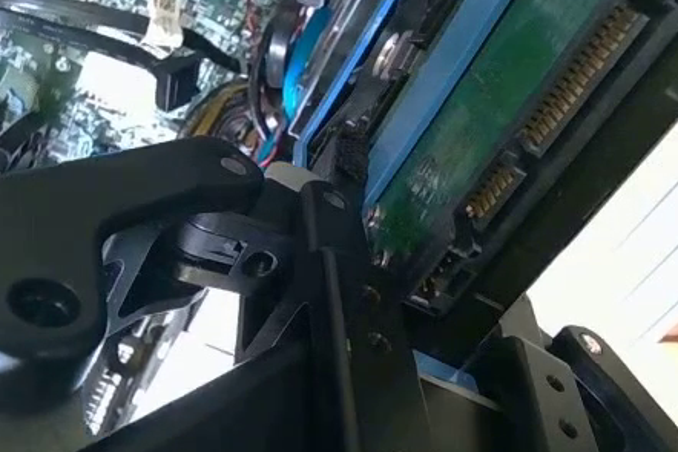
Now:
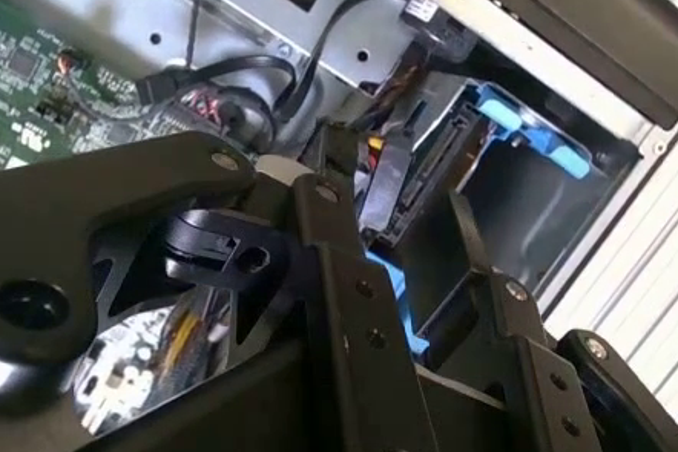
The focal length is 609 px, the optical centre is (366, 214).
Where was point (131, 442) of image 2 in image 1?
on the gripper
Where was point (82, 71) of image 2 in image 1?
out of view
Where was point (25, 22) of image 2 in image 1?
out of view
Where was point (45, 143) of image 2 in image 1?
out of view
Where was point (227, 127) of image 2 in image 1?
out of view
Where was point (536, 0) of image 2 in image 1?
out of view
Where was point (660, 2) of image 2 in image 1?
out of view
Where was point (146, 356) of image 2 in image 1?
hidden
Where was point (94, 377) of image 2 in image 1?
hidden
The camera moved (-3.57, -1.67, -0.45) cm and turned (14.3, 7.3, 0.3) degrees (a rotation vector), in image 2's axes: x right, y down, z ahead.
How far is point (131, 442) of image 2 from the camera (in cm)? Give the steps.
In image 1: it moves with the camera, so can't triangulate
Depth: about 6.1 cm
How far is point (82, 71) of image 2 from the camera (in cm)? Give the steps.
In image 1: out of view, so can't triangulate
Depth: about 31.6 cm
